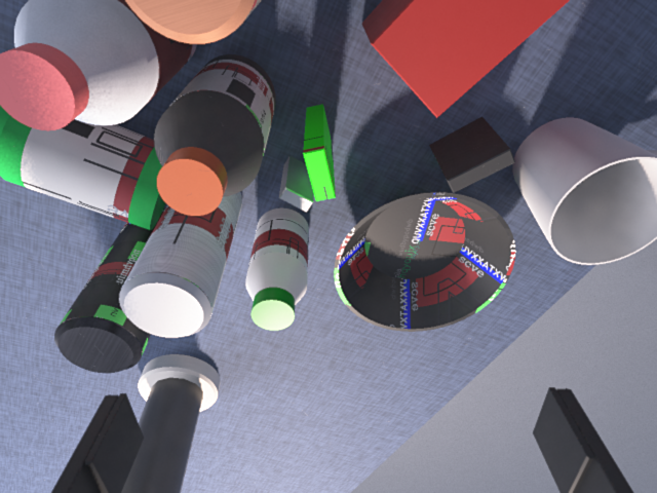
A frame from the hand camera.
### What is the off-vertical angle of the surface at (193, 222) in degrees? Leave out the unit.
0

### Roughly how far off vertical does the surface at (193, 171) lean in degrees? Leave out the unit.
90

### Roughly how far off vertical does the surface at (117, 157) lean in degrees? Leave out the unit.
38

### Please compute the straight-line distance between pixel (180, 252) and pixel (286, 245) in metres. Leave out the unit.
0.090

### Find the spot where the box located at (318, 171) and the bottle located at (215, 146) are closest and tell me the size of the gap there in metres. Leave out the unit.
0.023

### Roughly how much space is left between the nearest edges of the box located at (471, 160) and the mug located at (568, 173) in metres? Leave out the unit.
0.027

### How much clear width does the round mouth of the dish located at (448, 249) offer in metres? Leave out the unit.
0.141

